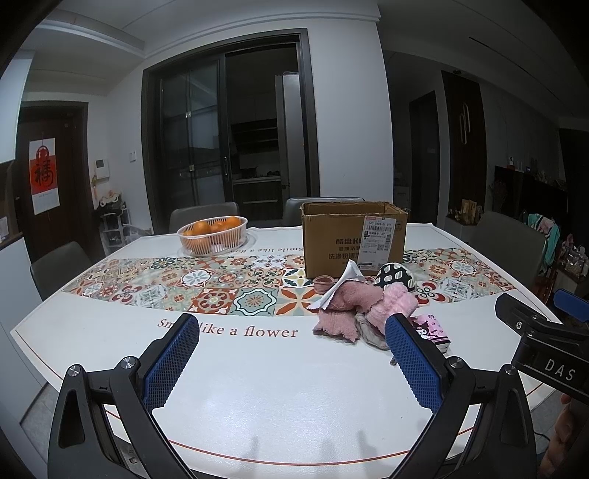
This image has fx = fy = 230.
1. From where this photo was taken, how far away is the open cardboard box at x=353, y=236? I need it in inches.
18.4 in
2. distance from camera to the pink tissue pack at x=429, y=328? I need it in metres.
0.283 m
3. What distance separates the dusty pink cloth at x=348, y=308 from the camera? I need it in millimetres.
371 mm
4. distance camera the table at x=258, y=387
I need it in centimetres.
25.4 cm
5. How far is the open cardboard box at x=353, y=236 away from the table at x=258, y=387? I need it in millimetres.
345 mm
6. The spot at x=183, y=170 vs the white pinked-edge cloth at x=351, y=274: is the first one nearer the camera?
no
